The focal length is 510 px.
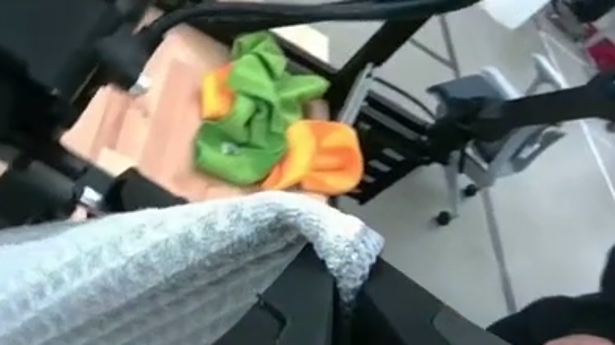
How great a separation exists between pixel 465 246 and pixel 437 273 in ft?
1.055

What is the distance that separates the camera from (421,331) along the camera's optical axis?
6.6 cm

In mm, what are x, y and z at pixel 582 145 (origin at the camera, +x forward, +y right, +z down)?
(4079, 2161, -211)

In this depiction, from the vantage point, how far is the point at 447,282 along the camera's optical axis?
7.143 feet

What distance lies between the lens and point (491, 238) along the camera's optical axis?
2.584m

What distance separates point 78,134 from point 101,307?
49.5cm

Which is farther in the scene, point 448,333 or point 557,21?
point 557,21

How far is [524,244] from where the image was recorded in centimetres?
274.9

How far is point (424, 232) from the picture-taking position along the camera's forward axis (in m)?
2.274

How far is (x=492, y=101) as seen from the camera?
859mm

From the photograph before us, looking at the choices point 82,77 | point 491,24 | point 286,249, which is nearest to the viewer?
point 286,249

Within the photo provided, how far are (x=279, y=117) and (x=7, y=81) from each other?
1.666 feet

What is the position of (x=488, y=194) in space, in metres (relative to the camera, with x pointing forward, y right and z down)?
(2.792, 0.972, 0.119)

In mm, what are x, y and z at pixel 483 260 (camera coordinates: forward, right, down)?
(2435, 826, 416)

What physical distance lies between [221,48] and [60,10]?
0.629 metres

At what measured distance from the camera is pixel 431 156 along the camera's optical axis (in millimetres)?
975

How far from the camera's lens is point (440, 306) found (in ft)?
0.242

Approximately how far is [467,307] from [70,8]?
7.325 feet

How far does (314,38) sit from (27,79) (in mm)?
786

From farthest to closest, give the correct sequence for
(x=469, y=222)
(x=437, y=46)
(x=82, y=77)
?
(x=437, y=46) > (x=469, y=222) > (x=82, y=77)

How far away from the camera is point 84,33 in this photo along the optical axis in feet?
0.556

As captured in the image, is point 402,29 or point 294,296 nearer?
point 294,296

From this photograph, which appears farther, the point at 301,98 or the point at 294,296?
the point at 301,98
